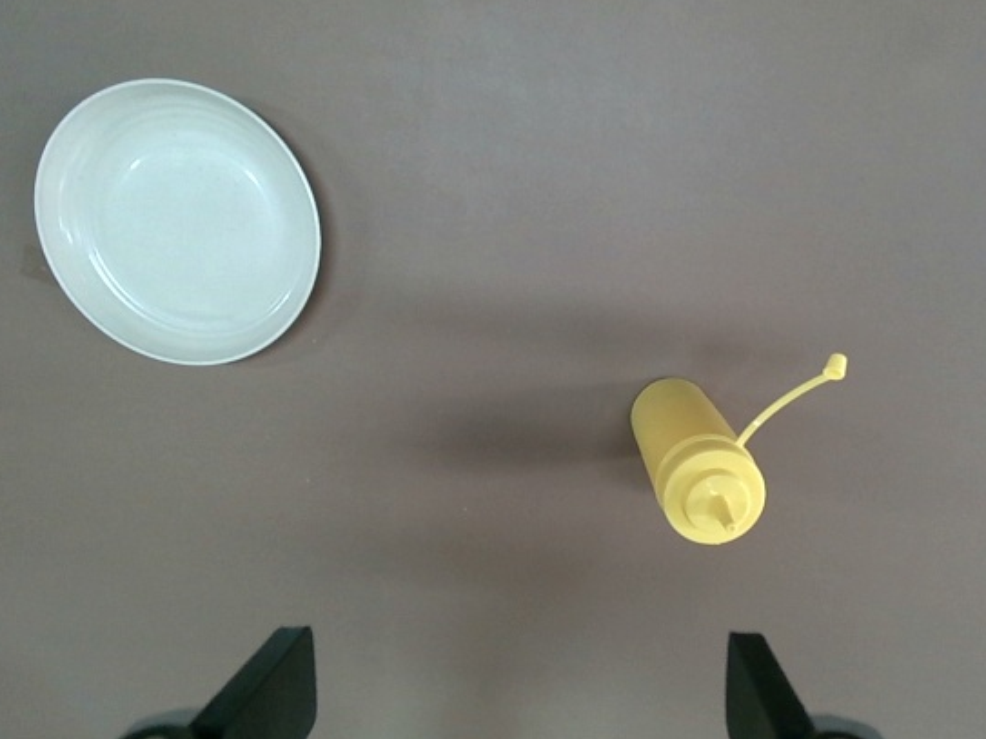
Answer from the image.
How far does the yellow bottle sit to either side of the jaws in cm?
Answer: 9.0 centimeters right
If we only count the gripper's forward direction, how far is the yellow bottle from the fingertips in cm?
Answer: 23.8 centimeters
